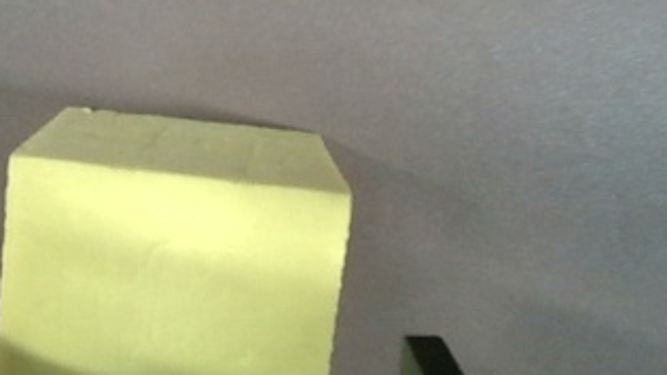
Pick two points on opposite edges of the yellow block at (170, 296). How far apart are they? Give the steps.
True size: about 6.1 cm
Edge pixels: (2, 277), (332, 316)
Size in pixels = sqrt((332 - 2)^2 + (316 - 277)^2) = 332 px
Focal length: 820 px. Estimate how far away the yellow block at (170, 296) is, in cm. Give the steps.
Distance = focal length * true size / size in pixels = 820 * 6.1 / 332 = 15.1 cm
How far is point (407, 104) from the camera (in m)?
0.21
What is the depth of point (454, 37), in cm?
20.4
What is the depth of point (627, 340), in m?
0.21
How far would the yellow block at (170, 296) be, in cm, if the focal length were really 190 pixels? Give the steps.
Distance = focal length * true size / size in pixels = 190 * 6.1 / 332 = 3.5 cm
